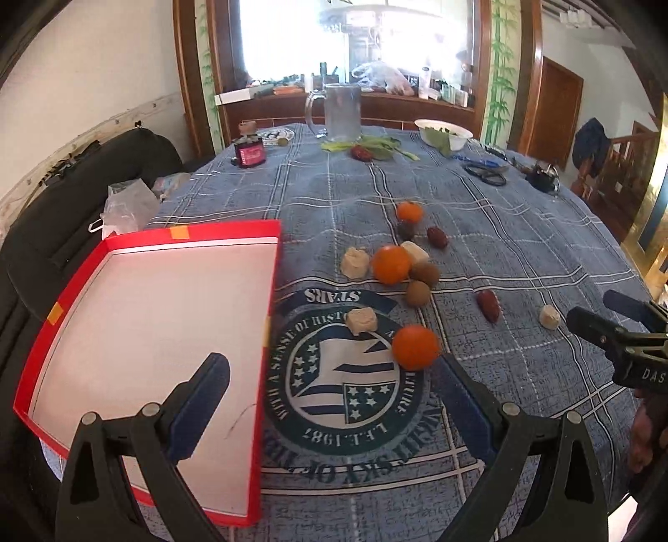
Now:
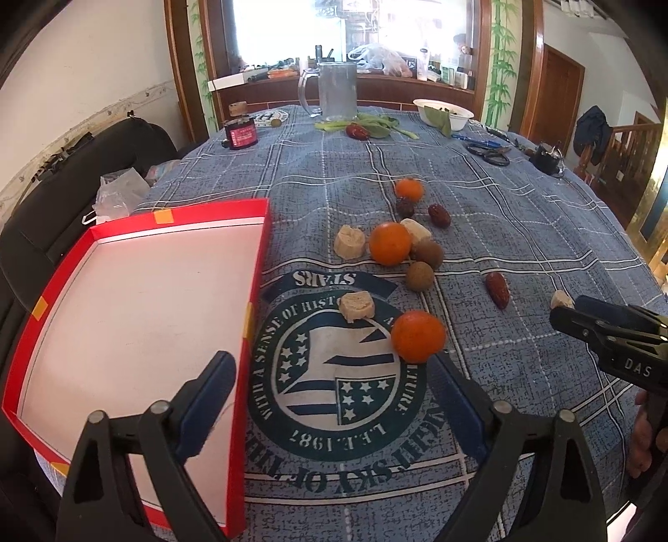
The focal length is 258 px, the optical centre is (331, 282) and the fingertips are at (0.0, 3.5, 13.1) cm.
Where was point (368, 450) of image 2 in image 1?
[372, 446]
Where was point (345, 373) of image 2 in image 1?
[351, 379]
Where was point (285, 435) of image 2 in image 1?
[298, 432]
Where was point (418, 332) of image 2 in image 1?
[415, 344]
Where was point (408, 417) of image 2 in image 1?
[407, 417]
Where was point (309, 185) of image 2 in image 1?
[317, 207]
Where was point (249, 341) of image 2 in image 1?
[266, 351]
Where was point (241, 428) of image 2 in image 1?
[259, 427]
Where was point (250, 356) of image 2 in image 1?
[267, 364]
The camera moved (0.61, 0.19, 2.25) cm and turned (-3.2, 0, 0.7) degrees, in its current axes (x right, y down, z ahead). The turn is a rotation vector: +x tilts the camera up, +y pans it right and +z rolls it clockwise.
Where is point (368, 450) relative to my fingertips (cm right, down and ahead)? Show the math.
In image 1: (372, 446)
Lens distortion: noticeable, but triangulation still works here
Corrected for the turn = (372, 446) rotated by (3.2, 0, -0.7) degrees = (373, 426)
Disparity in y = 426 - 450 = -24 px
Pixels from centre = 426 - 282 = 144 px
Depth = (focal length · move down - pixels from centre · move ahead) / disparity = (258 · 0.19 - 144 · 2.25) / (-24) = (49.02 - 324) / (-24) = -274.98 / (-24) = 11.5 cm
Right of the camera ≈ 2.0 cm
Down from the camera ≈ 9.0 cm
From the fingertips = (right, down, depth) - fingertips = (2.0, 9.0, 11.5) - (0.0, 3.5, 13.1) = (2.0, 5.5, -1.6) cm
Is that point where the fingertips would close? no
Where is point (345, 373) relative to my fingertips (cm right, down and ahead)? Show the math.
In image 1: (351, 379)
Lens distortion: too large to triangulate
Depth by eye ≈ 14.6 cm
Right of the camera ≈ 0.8 cm
Down from the camera ≈ 5.4 cm
From the fingertips = (right, down, depth) - fingertips = (0.8, 5.4, 14.6) - (0.0, 3.5, 13.1) = (0.8, 1.9, 1.5) cm
Is that point where the fingertips would close? no
